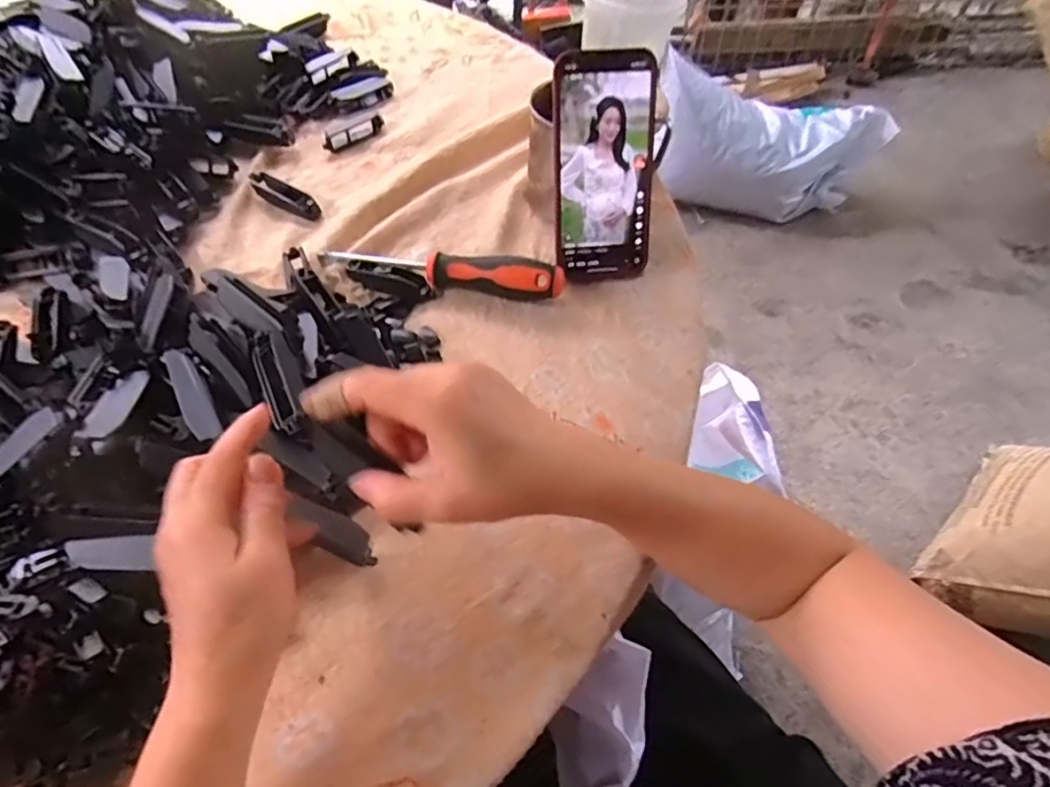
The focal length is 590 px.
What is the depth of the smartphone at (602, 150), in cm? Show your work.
Opposite edges: (606, 50), (612, 278)
Real size across the line of sight: about 17.7 cm
Size in pixels = sqrt((612 - 606)^2 + (278 - 50)^2) = 228 px
Distance from the camera = focal length * real size / size in pixels = 590 * 17.7 / 228 = 45.8 cm
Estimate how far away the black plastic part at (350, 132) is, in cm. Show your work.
Opposite edges: (323, 146), (384, 119)
Real size across the line of sight: about 6.6 cm
Size in pixels = sqrt((384 - 323)^2 + (146 - 119)^2) = 67 px
Distance from the camera = focal length * real size / size in pixels = 590 * 6.6 / 67 = 58.1 cm
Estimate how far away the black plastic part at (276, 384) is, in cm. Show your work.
Opposite edges: (256, 332), (294, 436)
Real size across the line of sight: about 6.8 cm
Size in pixels = sqrt((294 - 256)^2 + (436 - 332)^2) = 111 px
Distance from the camera = focal length * real size / size in pixels = 590 * 6.8 / 111 = 36.1 cm
